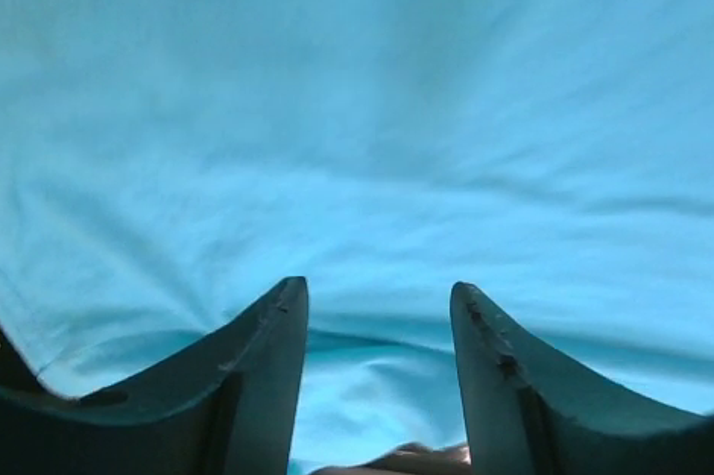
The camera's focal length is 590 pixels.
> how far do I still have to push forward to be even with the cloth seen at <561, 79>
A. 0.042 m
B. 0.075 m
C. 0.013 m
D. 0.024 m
B
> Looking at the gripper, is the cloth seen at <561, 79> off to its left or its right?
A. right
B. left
A
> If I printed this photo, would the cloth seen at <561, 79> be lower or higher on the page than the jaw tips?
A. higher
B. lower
A
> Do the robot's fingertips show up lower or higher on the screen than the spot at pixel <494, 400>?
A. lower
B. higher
B
